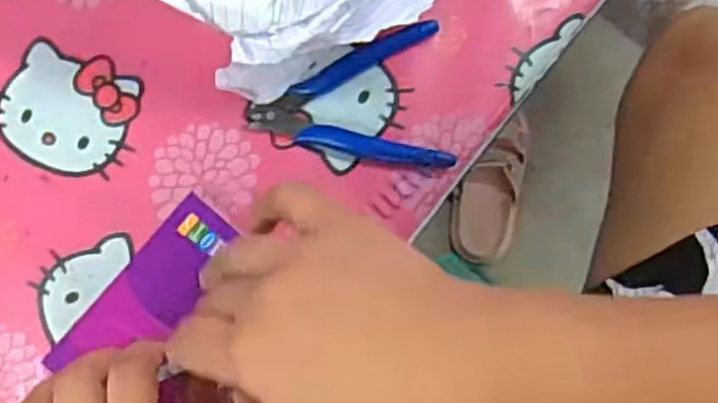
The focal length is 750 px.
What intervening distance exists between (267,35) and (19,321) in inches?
8.97

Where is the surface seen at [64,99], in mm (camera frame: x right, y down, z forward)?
(-176, -61, 449)

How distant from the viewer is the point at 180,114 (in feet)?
1.470

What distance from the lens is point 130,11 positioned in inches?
17.70

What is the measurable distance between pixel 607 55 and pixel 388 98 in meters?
0.763

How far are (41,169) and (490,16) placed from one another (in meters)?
0.282

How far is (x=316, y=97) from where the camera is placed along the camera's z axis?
1.454 ft

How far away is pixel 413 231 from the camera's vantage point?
44.3 cm

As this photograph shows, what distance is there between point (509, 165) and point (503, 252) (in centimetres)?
13.5

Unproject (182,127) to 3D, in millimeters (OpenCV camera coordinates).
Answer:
(-106, -45, 448)

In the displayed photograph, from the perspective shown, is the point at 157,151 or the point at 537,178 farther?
the point at 537,178

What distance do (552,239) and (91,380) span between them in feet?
3.198

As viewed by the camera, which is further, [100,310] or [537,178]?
[537,178]

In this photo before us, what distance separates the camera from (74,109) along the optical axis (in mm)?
449

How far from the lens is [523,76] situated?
437mm

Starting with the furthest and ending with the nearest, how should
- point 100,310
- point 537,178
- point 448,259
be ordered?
point 537,178 > point 448,259 > point 100,310

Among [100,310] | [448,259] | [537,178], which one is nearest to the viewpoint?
[100,310]

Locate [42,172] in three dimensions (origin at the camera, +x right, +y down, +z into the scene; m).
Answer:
(-0.189, -0.017, 0.447)

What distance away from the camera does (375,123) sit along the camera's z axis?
44.1cm

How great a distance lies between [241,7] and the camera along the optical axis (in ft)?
1.186

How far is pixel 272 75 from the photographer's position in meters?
0.439

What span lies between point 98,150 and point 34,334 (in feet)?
0.377

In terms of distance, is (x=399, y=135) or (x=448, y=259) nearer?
(x=399, y=135)
